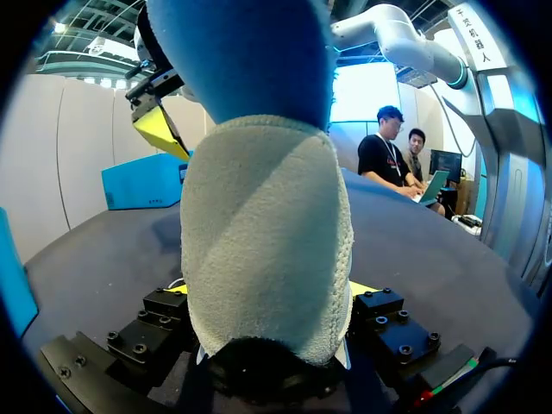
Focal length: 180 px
camera depth of pixel <403, 253> (inches): 7
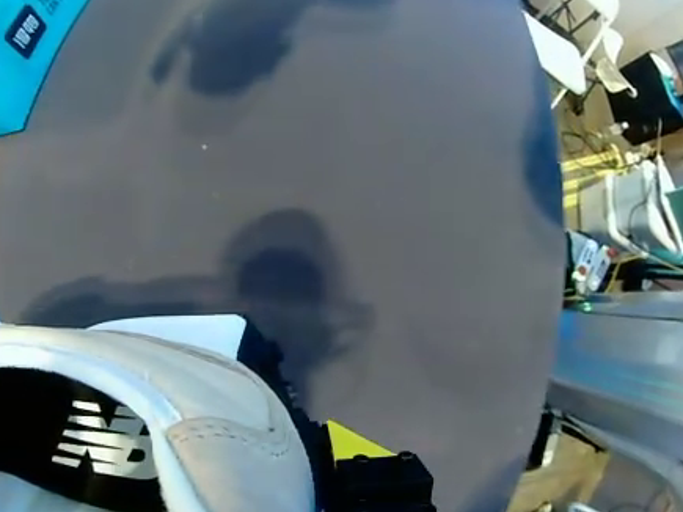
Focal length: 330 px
camera depth of pixel <195, 184> (inches): 10
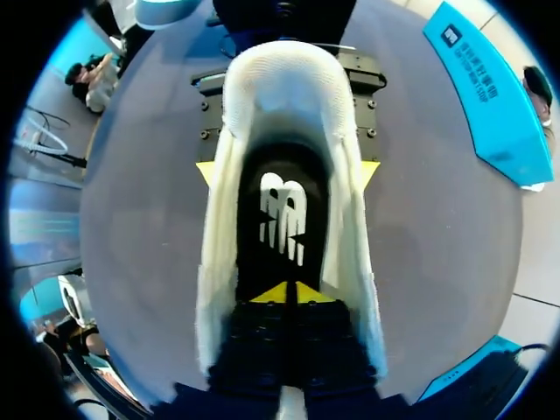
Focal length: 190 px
camera depth of pixel <157, 147> (inches): 6
